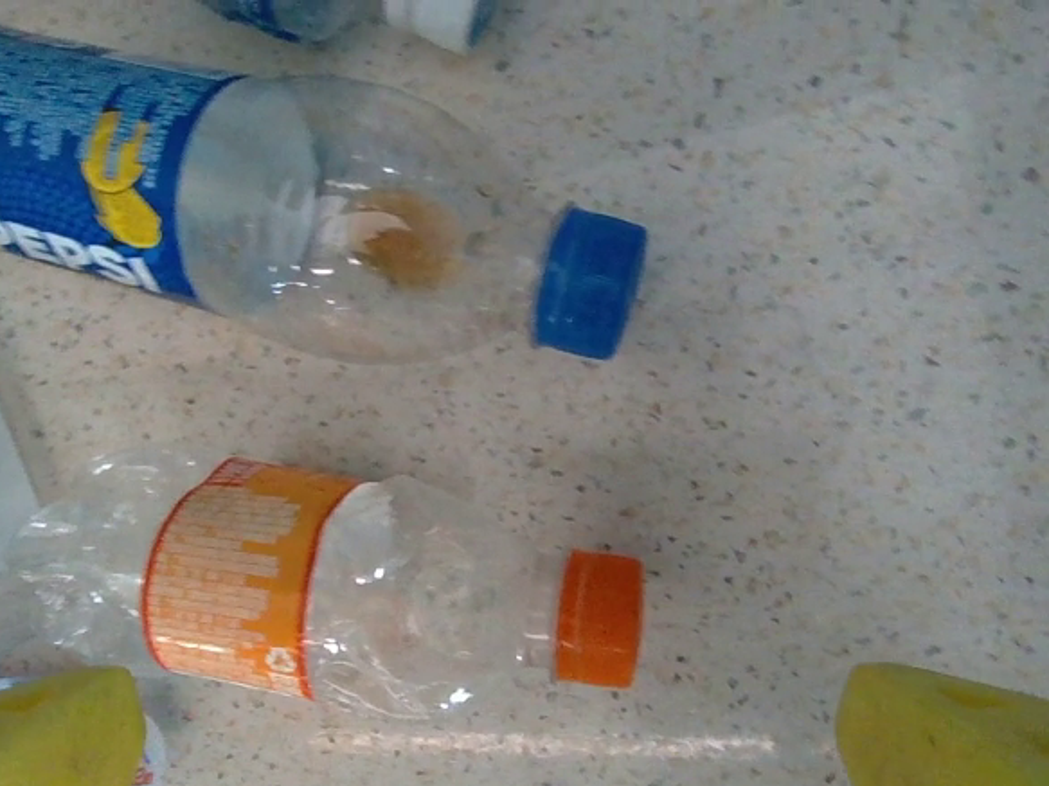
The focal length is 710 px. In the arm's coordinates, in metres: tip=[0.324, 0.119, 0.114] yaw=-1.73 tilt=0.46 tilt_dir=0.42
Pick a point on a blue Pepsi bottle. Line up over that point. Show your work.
Blue Pepsi bottle: pixel (260, 200)
Going straight down, the gripper lands at: (564, 569)
Error right in the image ~ -0.060 m
Error up in the image ~ 0.081 m
Image right, in the arm's axes = (cos(yaw), sin(yaw)) = (cos(-1.73), sin(-1.73)) = (-0.159, -0.987)
Image up, in the arm's axes = (-sin(yaw), cos(yaw)) = (0.987, -0.159)
Move = error right * image right + error up * image up = -0.060 * (-0.159, -0.987) + 0.081 * (0.987, -0.159) = (0.089, 0.046) m
New position = tip + move = (0.324, 0.119) + (0.089, 0.046) = (0.413, 0.165) m
Length of the move = sqrt(0.089**2 + 0.046**2) = 0.100 m
Lined up before the move (within 0.02 m)? 0.100 >= 0.02, so no
